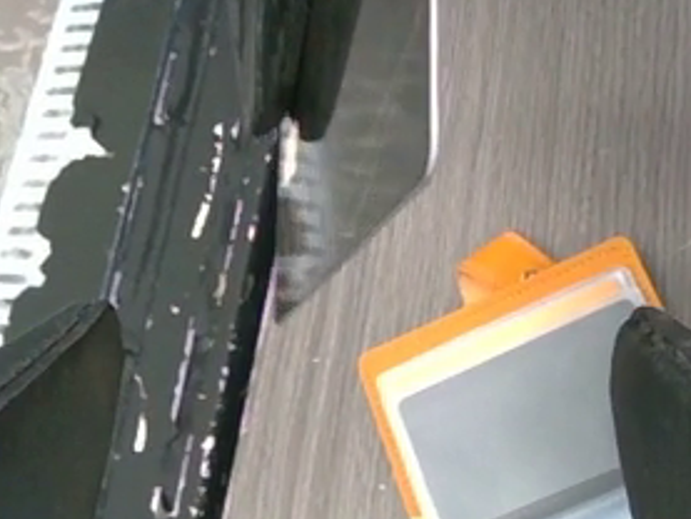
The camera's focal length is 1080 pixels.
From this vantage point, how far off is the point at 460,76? 41.4 centimetres or so.
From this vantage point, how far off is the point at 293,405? 39.3 centimetres or so.
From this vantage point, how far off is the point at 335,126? 16.8 centimetres or so.
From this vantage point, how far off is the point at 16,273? 45.6 centimetres or so.
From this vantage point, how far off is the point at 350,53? 16.2 centimetres or so.
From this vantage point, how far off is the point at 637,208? 37.0 centimetres or so.
